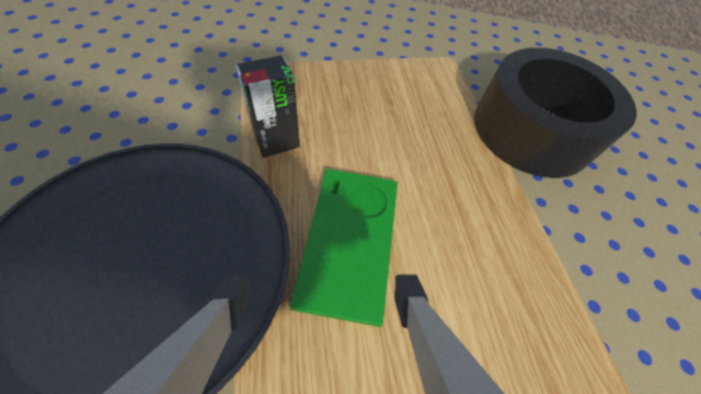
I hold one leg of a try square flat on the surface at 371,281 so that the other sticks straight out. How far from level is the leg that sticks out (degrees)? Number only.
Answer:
90
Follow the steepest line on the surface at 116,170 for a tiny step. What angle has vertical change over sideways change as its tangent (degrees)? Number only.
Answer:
20
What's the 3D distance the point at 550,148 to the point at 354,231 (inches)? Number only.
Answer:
6
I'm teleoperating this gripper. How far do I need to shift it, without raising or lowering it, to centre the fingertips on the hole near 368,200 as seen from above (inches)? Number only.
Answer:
3
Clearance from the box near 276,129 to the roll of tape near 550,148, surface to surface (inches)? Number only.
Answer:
6
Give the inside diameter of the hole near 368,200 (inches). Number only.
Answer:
1
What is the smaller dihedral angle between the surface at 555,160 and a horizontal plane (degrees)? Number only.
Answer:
90
